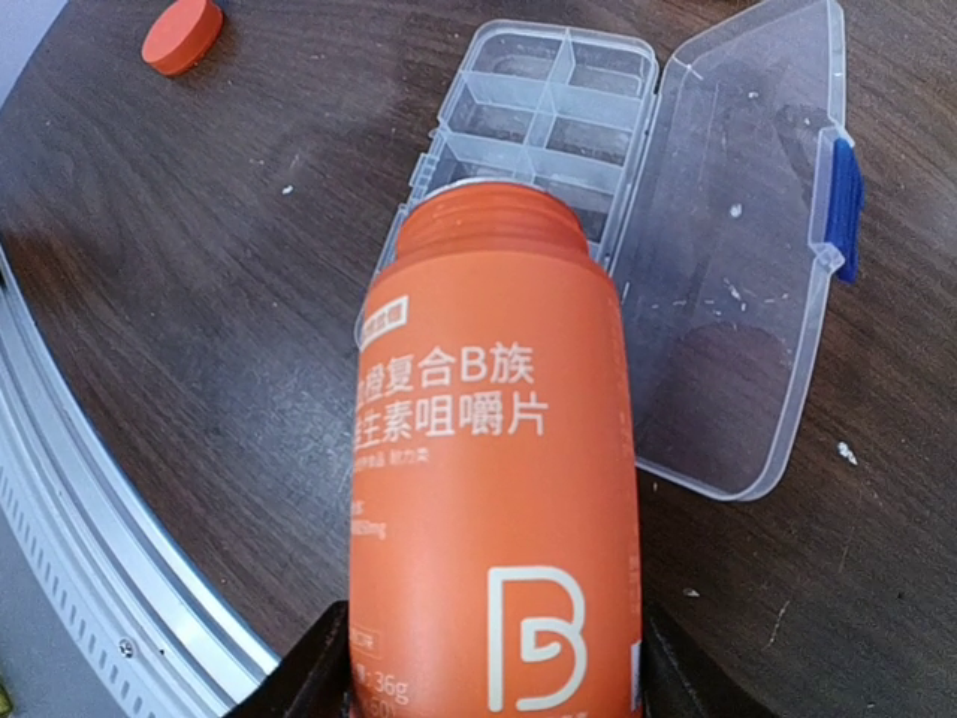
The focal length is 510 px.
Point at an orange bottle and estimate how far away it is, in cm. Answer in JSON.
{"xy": [497, 587], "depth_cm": 6.3}
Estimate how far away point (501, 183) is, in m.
0.094
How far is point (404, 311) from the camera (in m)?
0.081
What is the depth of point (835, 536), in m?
0.124
